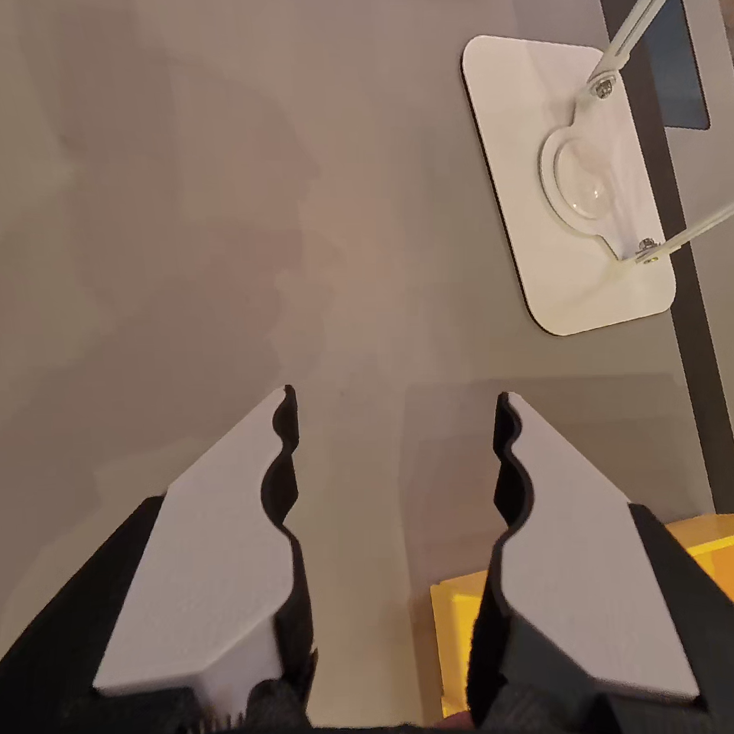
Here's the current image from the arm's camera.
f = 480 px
[request] Ranking the point at (609, 258) and the point at (36, 402) by distance from the camera, which comes out farther?
[reply] Farther: the point at (609, 258)
[request] From the camera, how far is the point at (686, 266) (cm)?
[reply] Roughly 43.3cm from the viewpoint.
[request] dist the point at (486, 557) to the point at (704, 213) (cm)?
[reply] Close to 39.4cm.
[request] the depth at the point at (291, 185) (cm)?
[reply] About 30.7cm from the camera.
[request] Tell me the distance from the camera to the point at (697, 283). Measure in cm.
[reply] It's roughly 43.5cm from the lens.
[request] What's the camera depth reading for the point at (486, 557) (cm)?
[reply] Somewhere near 29.5cm.
